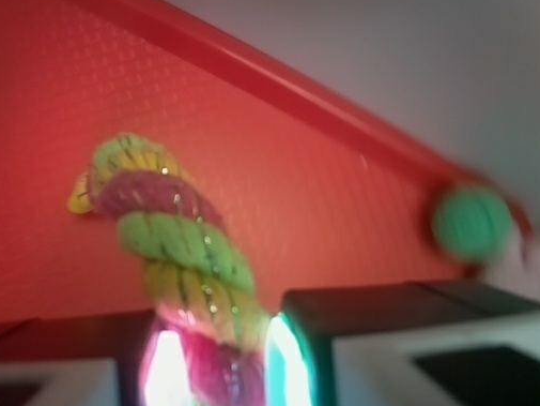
pixel 293,232 depth from viewpoint ... 200 millimetres.
pixel 202,11 depth value ... 192 millimetres.
distance from pixel 361,144 to pixel 202,11 ... 117 millimetres.
